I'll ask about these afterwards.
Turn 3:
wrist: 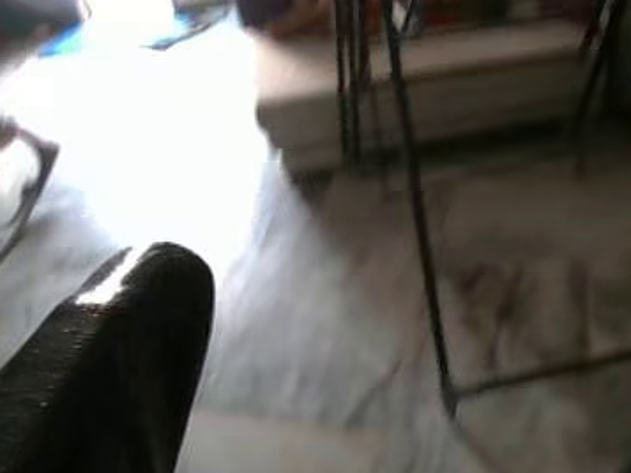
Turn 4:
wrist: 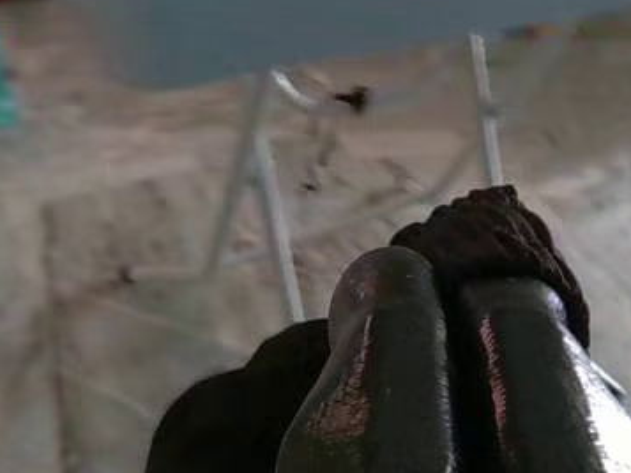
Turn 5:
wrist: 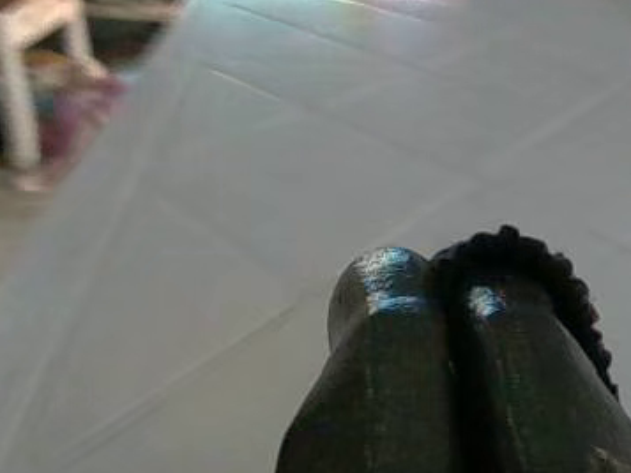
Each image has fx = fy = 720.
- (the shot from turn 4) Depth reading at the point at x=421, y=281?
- It's 82 millimetres away.
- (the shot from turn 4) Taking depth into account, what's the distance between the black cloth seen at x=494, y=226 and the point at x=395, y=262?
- Roughly 15 millimetres in a straight line.
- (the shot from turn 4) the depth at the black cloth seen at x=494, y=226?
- Maybe 91 millimetres.
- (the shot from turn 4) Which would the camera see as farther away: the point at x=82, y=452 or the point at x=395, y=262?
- The point at x=82, y=452 is the more distant one.
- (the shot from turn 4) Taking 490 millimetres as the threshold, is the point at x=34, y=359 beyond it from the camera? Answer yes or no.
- yes
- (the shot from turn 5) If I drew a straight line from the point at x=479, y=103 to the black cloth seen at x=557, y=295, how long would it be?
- approx 296 millimetres
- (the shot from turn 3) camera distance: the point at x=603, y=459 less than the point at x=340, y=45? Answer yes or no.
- yes
